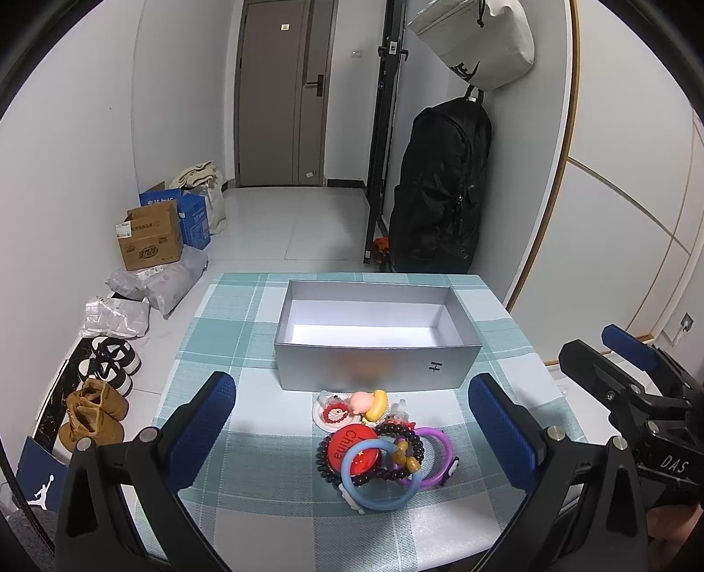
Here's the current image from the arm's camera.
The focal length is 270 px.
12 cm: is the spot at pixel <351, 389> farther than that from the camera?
yes
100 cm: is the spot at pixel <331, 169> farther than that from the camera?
yes
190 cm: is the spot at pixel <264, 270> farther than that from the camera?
no
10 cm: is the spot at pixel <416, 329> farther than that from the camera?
yes
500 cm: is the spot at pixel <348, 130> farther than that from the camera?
no
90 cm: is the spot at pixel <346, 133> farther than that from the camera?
yes
